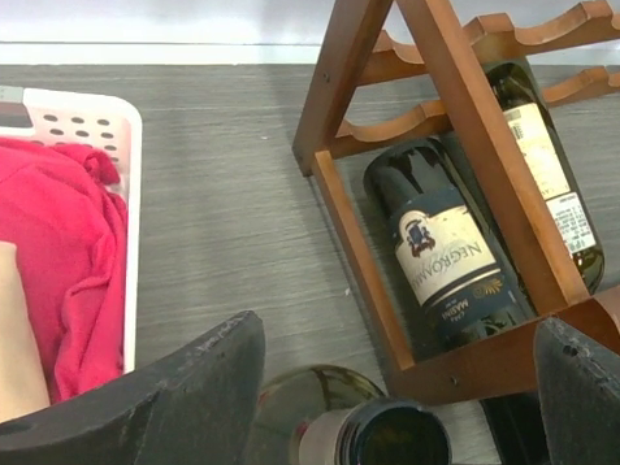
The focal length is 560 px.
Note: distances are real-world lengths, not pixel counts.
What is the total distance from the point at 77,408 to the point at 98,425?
0.043 ft

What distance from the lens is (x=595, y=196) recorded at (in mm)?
523

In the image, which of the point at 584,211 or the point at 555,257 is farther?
the point at 584,211

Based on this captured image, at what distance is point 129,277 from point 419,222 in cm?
19.2

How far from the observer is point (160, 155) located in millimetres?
462

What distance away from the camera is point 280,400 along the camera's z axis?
0.752ft

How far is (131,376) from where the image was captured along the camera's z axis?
0.349 feet

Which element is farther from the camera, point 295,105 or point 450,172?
point 295,105

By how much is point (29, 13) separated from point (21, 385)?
295 millimetres

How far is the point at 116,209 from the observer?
39.3 cm

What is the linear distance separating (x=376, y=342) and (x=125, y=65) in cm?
29.9

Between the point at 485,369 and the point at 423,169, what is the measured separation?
7.18 inches

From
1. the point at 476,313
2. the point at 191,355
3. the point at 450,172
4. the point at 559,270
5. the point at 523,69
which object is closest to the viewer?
the point at 191,355

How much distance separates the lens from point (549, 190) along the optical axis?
0.42 meters

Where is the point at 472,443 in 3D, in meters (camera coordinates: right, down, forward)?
(0.128, 0.167, 0.421)

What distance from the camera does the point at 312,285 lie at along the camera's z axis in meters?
0.45

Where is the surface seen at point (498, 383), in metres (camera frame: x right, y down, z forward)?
(0.092, 0.074, 0.262)

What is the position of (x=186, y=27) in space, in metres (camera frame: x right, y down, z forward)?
(-0.100, -0.170, 0.500)

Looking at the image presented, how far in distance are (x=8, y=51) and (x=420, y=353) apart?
40.0cm

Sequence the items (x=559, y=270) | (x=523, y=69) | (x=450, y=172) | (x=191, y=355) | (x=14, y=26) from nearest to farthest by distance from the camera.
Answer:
(x=191, y=355) < (x=559, y=270) < (x=450, y=172) < (x=523, y=69) < (x=14, y=26)

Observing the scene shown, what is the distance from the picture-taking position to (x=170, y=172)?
45.9 centimetres

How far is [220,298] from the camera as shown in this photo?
1.415 ft

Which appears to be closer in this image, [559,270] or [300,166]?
[559,270]
